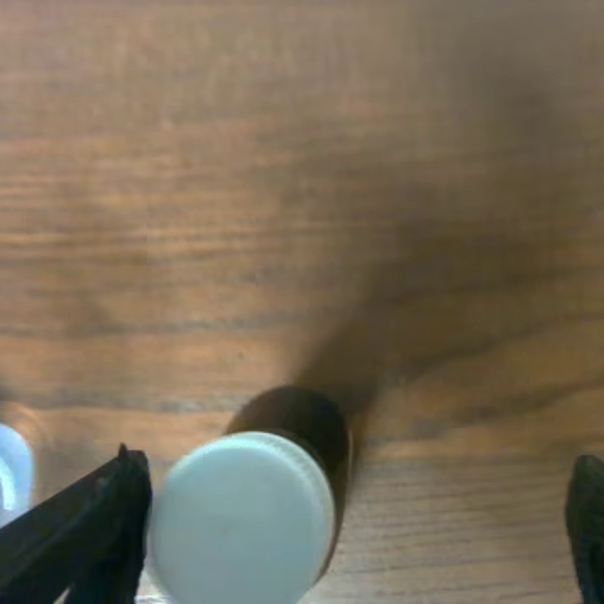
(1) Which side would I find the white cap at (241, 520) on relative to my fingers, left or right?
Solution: Confirmed: left.
